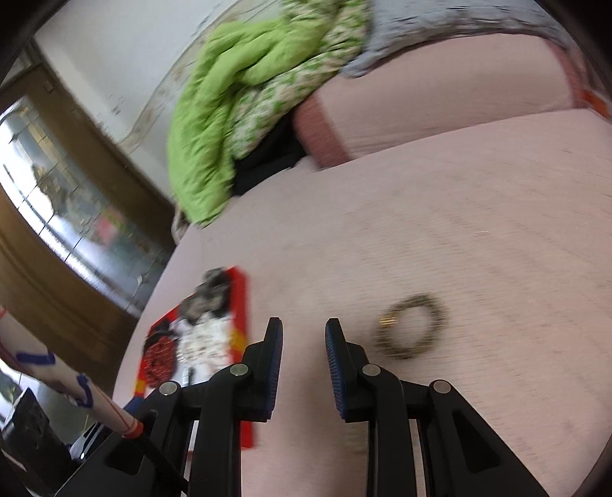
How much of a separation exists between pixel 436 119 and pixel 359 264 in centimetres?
36.6

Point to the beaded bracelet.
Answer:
(411, 327)

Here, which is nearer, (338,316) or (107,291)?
(338,316)

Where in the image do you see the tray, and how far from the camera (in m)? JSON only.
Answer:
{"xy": [239, 306], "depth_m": 0.307}

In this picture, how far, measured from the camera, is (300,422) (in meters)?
0.182

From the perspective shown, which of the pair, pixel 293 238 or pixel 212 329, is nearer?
pixel 212 329

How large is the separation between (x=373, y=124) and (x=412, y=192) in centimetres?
22.7

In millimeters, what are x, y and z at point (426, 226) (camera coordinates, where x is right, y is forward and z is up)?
(143, 243, 45)

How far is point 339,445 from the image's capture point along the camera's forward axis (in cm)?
15.0

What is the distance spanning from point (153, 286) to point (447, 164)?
3.858 ft

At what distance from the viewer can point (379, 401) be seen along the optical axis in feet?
0.197

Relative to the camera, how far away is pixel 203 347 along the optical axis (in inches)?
10.74

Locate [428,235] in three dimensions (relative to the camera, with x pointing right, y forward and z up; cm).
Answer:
(14.1, 23.5, 3.3)

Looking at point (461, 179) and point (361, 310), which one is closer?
point (361, 310)

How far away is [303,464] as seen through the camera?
148mm

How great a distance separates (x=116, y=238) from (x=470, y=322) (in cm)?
120.9

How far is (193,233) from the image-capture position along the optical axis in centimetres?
70.6

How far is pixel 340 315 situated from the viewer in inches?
9.40

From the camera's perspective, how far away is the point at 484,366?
128 mm
